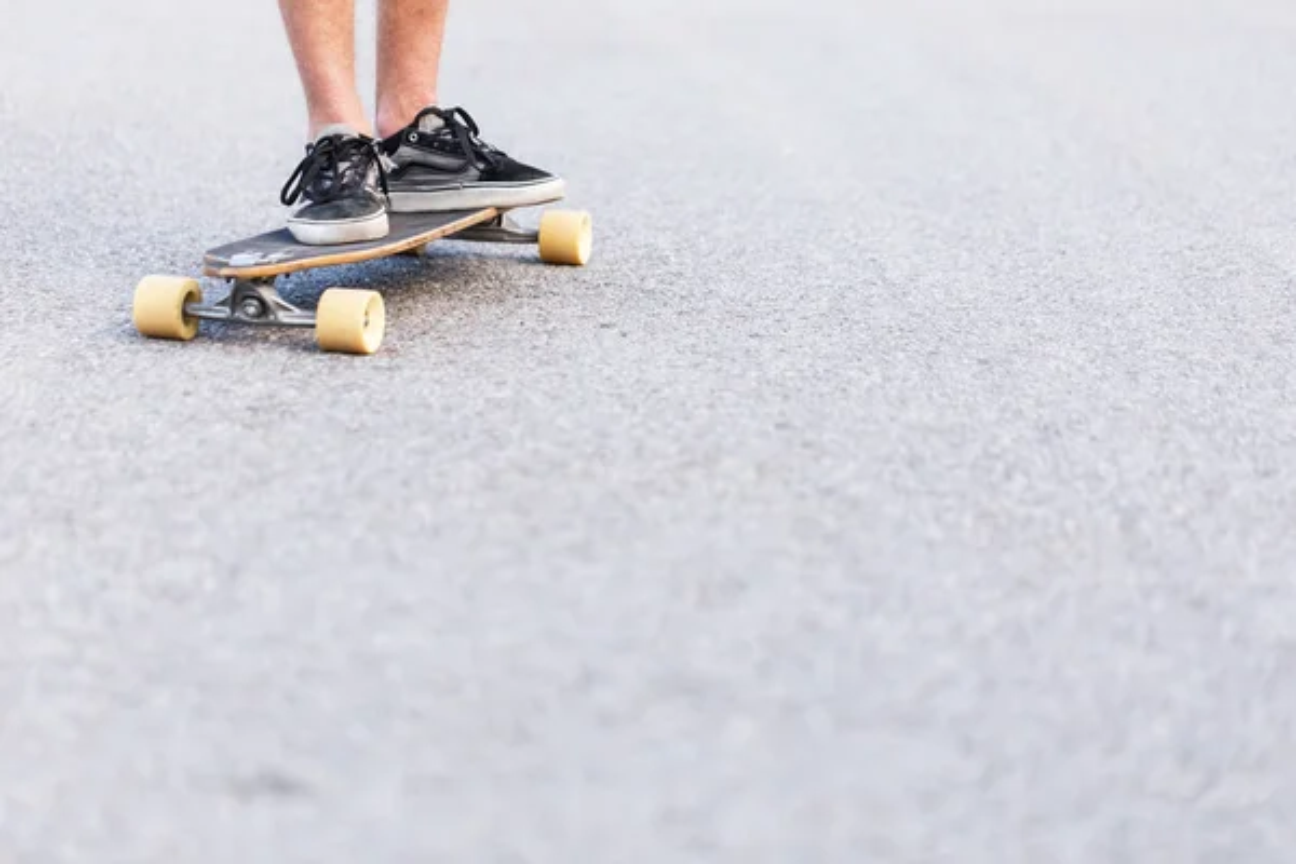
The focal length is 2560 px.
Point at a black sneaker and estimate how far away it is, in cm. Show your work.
Pixel: (459, 169)
Edges: (383, 147), (562, 193)
Apparent span = sqrt((562 - 383)^2 + (193 - 147)^2) = 185 px
Actual span ≈ 21.8 cm
Distance = focal length * actual span / apparent span = 2560 * 21.8 / 185 = 301.7 cm
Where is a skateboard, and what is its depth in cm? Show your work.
Pixel: (335, 303)
Edges: (132, 316), (590, 225)
Apparent span = sqrt((590 - 132)^2 + (316 - 225)^2) = 467 px
Actual span ≈ 49.7 cm
Distance = focal length * actual span / apparent span = 2560 * 49.7 / 467 = 272.4 cm
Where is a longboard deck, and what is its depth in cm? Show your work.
Pixel: (307, 258)
Edges: (204, 268), (497, 214)
Apparent span = sqrt((497 - 204)^2 + (268 - 214)^2) = 298 px
Actual span ≈ 32.2 cm
Distance = focal length * actual span / apparent span = 2560 * 32.2 / 298 = 276.6 cm
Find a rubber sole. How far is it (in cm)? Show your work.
Pixel: (476, 197)
Edges: (392, 204), (564, 191)
Apparent span = sqrt((564 - 392)^2 + (204 - 191)^2) = 172 px
Actual span ≈ 20.4 cm
Distance = focal length * actual span / apparent span = 2560 * 20.4 / 172 = 303.6 cm
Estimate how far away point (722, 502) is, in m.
2.29
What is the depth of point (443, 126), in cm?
304.5
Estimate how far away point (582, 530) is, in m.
2.24
